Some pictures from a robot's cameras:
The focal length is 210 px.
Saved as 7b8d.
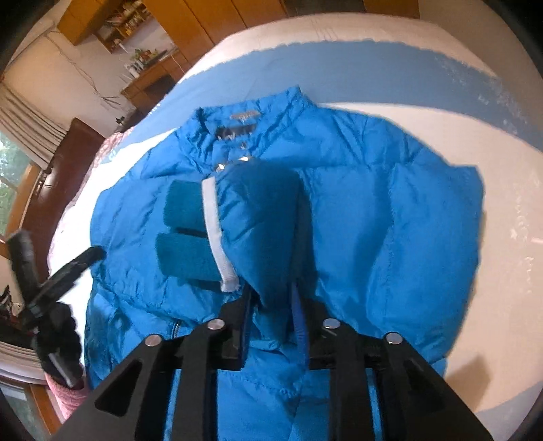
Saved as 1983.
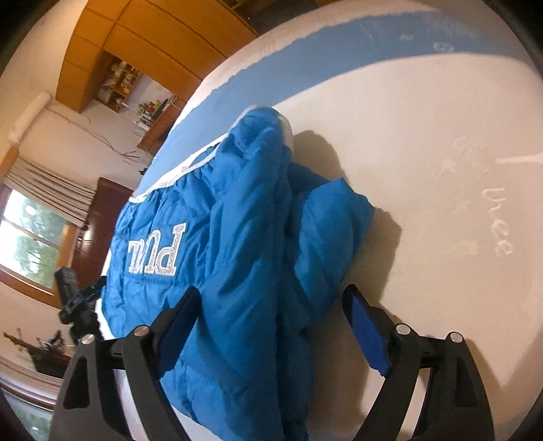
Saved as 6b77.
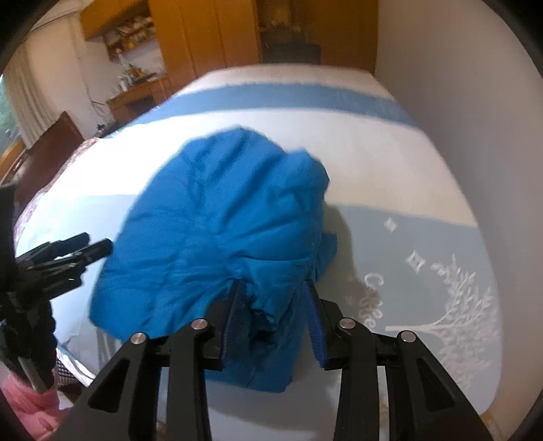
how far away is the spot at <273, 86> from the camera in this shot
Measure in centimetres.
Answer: 66.4 cm
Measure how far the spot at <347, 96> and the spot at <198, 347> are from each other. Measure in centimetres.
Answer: 78.2 cm
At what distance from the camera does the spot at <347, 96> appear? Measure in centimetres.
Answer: 58.0 cm
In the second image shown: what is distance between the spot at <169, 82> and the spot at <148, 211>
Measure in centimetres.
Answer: 222.5 cm
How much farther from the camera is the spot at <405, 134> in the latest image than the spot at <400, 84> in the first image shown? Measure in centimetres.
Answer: 21.1 cm
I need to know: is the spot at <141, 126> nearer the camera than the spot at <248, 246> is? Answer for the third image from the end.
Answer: no
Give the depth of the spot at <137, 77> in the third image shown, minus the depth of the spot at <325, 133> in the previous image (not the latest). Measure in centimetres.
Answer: 182.3 cm
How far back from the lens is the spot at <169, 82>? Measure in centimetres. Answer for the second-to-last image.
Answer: 158.9 cm
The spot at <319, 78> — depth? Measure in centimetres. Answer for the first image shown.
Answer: 26.4 cm
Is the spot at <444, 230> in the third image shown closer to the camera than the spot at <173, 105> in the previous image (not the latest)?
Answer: yes
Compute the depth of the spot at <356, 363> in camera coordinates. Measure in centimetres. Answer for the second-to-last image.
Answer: 9.7 cm
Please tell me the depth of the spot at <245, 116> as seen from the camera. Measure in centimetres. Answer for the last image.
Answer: 49.9 cm
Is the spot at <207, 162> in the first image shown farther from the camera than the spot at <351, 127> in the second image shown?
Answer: yes
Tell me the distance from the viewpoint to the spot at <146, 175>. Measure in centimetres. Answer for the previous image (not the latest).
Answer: 60.7 cm
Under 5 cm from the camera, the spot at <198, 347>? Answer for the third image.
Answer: no
